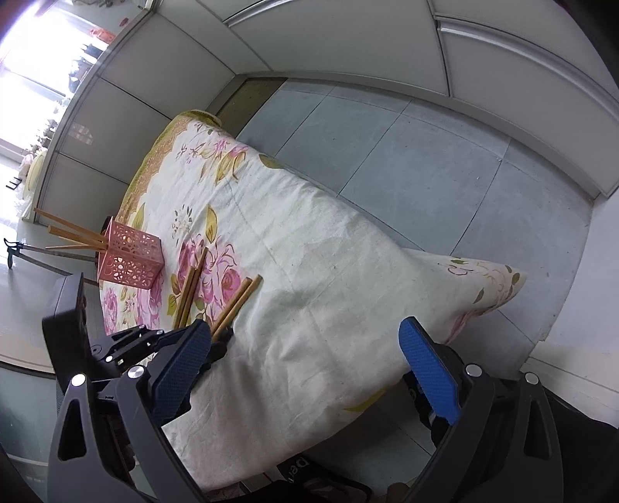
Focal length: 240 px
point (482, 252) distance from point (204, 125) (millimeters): 602
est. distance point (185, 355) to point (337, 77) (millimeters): 807
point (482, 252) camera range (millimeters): 363
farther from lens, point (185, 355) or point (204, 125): point (204, 125)
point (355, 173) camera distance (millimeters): 549
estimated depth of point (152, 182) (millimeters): 460
